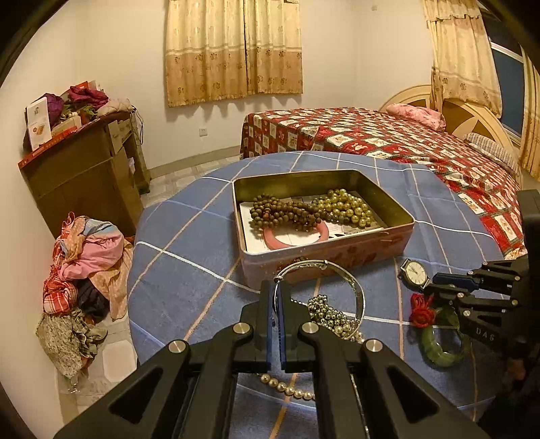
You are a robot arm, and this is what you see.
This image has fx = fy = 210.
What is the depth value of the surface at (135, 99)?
1.368 meters
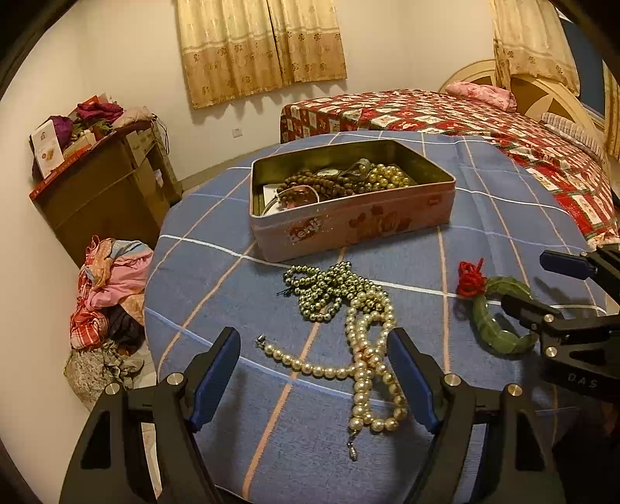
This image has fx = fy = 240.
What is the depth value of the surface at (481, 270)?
0.173 meters
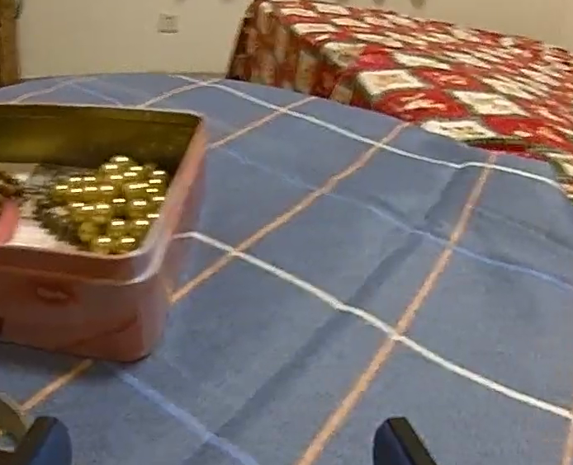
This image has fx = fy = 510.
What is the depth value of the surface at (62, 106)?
0.283 meters
